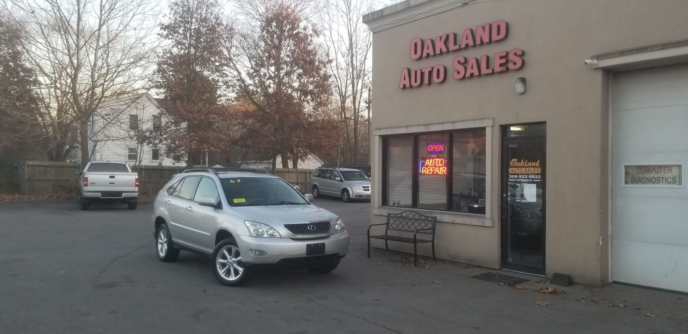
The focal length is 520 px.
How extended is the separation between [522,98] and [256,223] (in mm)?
4854

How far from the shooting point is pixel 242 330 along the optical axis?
18.2 feet

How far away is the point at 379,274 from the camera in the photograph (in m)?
8.89

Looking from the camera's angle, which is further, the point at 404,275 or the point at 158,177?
the point at 158,177

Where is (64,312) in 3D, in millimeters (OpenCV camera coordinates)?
(-3316, 1721, 6117)

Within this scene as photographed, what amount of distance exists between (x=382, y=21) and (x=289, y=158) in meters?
19.9

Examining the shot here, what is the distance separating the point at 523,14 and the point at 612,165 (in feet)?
9.52

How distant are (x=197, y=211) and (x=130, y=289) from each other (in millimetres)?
1672

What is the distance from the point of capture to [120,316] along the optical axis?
5.98 meters

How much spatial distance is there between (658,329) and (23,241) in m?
12.0

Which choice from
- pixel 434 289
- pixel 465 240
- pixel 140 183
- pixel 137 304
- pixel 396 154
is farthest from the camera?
pixel 140 183

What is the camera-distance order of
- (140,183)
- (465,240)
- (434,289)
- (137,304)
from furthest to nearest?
1. (140,183)
2. (465,240)
3. (434,289)
4. (137,304)

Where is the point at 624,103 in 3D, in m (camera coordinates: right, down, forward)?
(4.23, -0.96, 7.80)

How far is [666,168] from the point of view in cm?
735

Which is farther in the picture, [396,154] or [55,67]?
[55,67]

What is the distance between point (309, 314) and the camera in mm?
6234

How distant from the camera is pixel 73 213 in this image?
18.0 meters

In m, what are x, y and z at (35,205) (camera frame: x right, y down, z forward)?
(-12.28, 1.54, 20.53)

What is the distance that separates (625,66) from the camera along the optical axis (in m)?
7.53

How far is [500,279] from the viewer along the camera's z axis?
840cm

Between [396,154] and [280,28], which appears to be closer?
[396,154]

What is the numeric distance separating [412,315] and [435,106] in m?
4.98

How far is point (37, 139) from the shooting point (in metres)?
23.4
